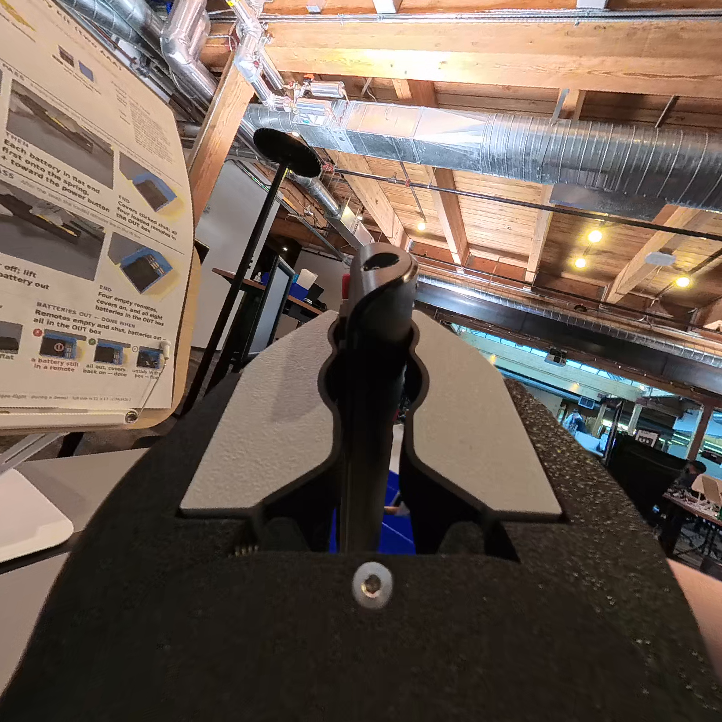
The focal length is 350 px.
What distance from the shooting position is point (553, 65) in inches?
72.50

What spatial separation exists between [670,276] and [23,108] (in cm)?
622.8

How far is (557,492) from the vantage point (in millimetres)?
67

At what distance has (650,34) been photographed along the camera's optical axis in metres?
1.614

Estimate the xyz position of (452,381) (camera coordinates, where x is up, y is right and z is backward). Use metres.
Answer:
(-0.005, 0.025, -0.093)

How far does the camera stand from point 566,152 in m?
2.109

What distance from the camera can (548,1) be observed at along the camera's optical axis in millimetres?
1847

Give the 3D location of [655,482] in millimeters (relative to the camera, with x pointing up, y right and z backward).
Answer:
(-616, 1539, -1810)

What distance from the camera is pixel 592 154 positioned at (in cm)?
204.6

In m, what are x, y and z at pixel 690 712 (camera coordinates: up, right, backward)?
(-0.041, 0.039, -0.043)

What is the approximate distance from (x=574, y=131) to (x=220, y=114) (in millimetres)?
2573

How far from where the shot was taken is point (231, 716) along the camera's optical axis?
0.138ft

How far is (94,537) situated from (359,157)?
5244mm

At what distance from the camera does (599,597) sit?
0.053 m

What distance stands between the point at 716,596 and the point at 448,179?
4599 mm

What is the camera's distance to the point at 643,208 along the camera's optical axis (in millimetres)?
2221

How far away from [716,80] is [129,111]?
2.619m

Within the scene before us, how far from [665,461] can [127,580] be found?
2.409 meters
